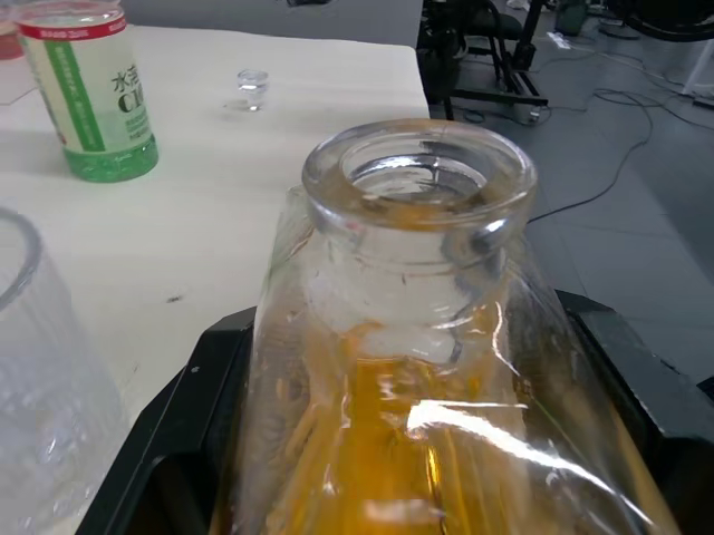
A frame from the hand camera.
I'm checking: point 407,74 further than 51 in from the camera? No
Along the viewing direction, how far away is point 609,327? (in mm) Depth: 70 mm.
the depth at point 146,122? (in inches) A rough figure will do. That's 13 in.
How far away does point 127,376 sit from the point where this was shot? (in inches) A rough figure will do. It's about 8 in away.
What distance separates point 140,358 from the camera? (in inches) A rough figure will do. Roughly 8 in.
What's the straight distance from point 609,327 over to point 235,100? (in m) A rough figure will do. approx 0.43 m
